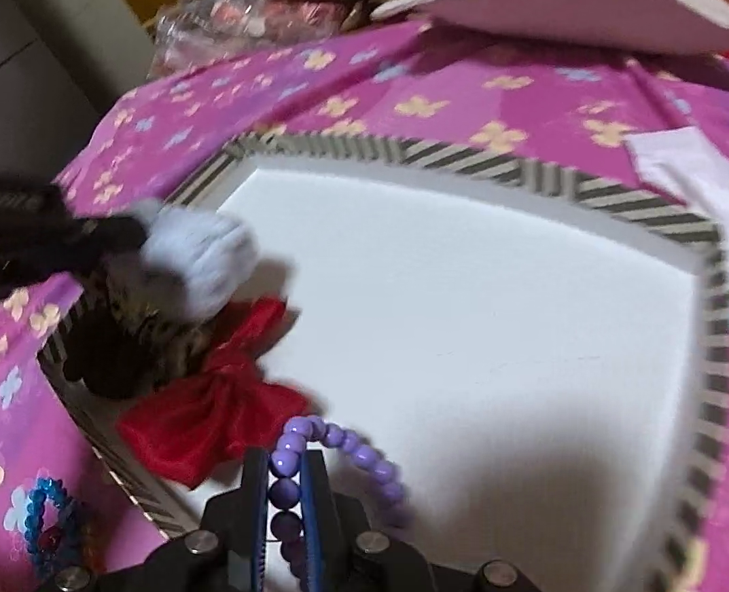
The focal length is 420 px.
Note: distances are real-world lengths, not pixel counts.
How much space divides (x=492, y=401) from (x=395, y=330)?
0.056 m

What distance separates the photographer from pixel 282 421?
16.4cm

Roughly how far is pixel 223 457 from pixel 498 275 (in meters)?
0.150

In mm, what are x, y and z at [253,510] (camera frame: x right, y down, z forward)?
(-25, 50, 85)

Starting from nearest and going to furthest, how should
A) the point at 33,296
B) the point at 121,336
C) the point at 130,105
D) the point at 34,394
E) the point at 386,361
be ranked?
the point at 386,361
the point at 121,336
the point at 34,394
the point at 33,296
the point at 130,105

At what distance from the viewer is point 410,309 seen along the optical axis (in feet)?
0.649

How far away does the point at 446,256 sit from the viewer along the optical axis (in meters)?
0.213

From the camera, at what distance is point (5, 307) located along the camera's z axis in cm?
31.5

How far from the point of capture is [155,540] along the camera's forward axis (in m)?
0.150

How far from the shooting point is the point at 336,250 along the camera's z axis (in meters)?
0.236

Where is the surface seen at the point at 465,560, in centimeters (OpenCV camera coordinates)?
(4.0, 8.9, 12.2)

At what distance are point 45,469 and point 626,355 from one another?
0.330 meters

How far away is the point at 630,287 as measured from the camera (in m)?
0.173

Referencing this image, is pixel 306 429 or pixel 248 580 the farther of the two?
pixel 306 429

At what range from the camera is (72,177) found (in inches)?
20.52

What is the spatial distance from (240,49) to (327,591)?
83.8 centimetres

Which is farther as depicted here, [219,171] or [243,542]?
[219,171]

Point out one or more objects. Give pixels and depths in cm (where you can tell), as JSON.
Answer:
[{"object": "blue bead bracelet", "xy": [51, 521]}, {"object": "red bow", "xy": [221, 405], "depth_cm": 16.1}, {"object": "white paper slip", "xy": [723, 215]}, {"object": "white tray", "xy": [465, 324], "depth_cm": 18.5}, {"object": "leopard-print bow", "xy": [153, 337], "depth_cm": 19.5}, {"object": "purple bead bracelet", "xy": [350, 466]}]
